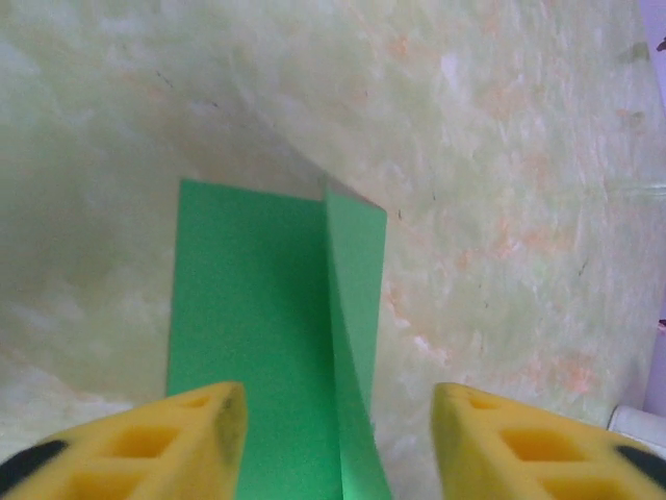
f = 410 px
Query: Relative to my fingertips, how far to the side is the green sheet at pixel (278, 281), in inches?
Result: left: 0.9
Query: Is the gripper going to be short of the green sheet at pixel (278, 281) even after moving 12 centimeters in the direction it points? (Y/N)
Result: N.
